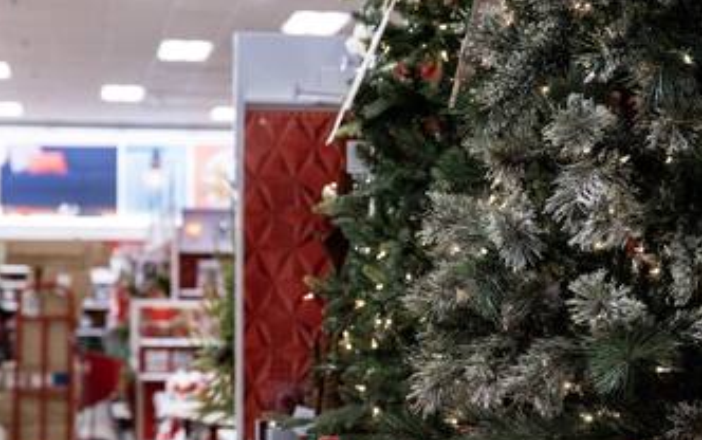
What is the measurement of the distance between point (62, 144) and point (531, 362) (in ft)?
72.8

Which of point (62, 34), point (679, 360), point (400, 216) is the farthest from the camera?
point (62, 34)

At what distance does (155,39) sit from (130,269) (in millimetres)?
2531

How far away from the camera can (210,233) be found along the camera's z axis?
10.8m

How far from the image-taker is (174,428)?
24.6 feet

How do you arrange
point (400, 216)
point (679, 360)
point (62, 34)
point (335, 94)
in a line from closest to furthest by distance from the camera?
point (679, 360)
point (400, 216)
point (335, 94)
point (62, 34)

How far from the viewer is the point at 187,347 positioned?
1001 cm

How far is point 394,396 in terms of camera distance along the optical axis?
3.11m

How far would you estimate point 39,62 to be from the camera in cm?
1668

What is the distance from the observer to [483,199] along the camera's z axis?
213 cm

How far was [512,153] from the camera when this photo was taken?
2.07 metres

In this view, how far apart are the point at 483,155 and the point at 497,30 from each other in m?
0.18

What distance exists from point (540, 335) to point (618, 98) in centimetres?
35

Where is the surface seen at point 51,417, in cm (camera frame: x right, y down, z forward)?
(-197, 130, 950)

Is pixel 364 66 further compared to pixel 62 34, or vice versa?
pixel 62 34

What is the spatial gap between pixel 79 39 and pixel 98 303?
20.7ft

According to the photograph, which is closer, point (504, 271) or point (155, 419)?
point (504, 271)

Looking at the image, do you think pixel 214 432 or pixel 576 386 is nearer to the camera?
pixel 576 386

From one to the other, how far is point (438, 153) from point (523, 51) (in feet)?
3.56

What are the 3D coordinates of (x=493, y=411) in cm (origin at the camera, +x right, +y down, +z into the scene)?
(20, 27, 205)

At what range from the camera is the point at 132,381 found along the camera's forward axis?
11.8 metres

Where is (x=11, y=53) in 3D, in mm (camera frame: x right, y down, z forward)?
(-3761, -1839, 16069)

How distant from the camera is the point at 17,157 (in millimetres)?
23371
